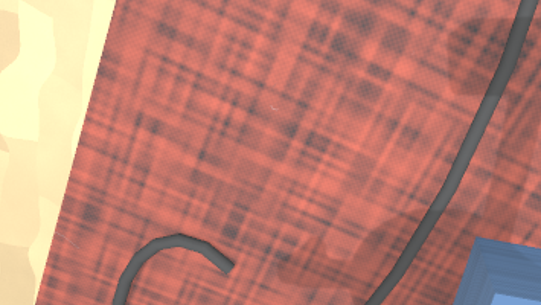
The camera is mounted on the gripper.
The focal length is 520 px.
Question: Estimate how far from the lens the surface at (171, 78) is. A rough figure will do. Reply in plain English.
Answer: The z-distance from the camera to the surface at (171, 78) is 10 inches.

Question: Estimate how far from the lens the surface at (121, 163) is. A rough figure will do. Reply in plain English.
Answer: The z-distance from the camera to the surface at (121, 163) is 11 inches.

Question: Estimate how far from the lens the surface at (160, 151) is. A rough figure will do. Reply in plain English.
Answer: The z-distance from the camera to the surface at (160, 151) is 10 inches.

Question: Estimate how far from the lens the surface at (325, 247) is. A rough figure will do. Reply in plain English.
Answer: The z-distance from the camera to the surface at (325, 247) is 11 inches.

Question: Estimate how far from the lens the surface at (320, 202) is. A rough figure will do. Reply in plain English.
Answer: The z-distance from the camera to the surface at (320, 202) is 10 inches.

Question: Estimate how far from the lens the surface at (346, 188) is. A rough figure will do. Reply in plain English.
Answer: The z-distance from the camera to the surface at (346, 188) is 10 inches.

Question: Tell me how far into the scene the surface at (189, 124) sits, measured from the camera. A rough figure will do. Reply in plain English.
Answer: The distance between the lens and the surface at (189, 124) is 10 inches.

